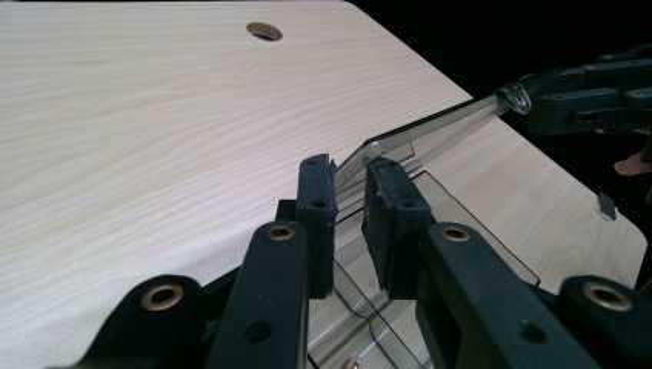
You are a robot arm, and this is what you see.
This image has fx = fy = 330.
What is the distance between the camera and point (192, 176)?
26.9 centimeters
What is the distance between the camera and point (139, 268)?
21.2 centimeters
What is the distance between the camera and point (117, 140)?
26.8 centimeters
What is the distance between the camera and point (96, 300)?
19.3 centimeters
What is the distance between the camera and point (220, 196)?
26.5 centimeters
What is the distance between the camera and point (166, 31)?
38.5 centimeters
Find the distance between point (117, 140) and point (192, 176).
6.8 centimeters
